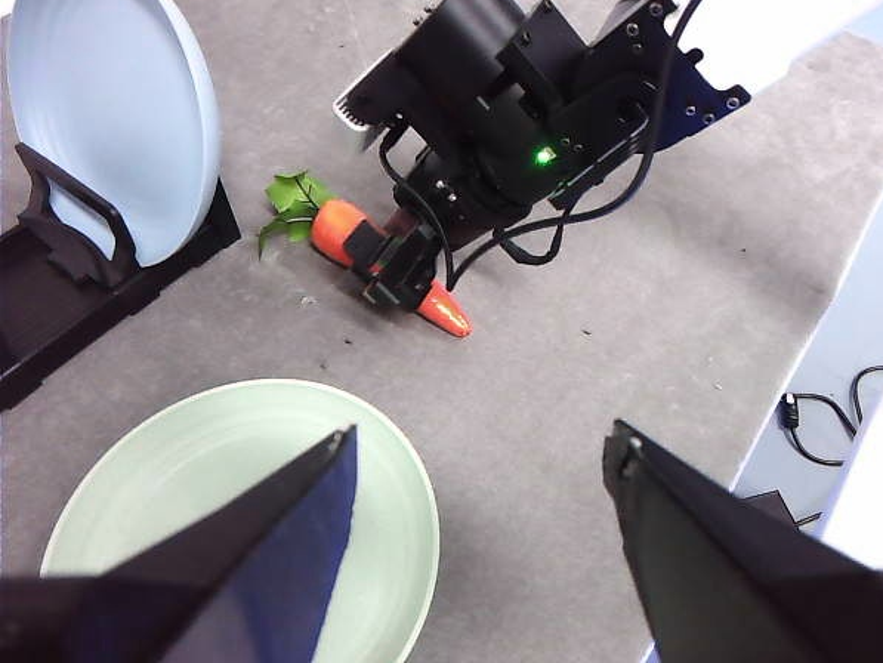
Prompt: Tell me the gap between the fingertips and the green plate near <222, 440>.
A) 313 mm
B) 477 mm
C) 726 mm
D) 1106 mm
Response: A

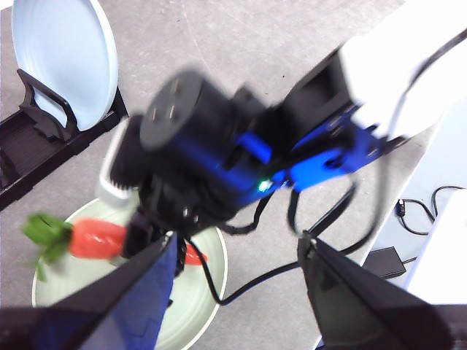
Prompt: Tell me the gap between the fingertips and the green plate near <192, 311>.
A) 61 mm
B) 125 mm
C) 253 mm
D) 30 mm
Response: C

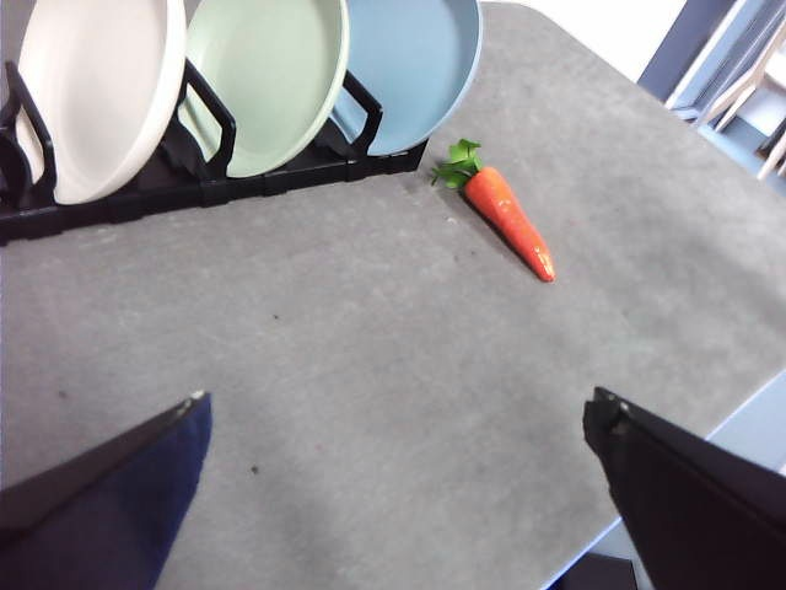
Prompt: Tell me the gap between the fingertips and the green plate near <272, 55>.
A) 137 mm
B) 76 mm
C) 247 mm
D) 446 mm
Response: D

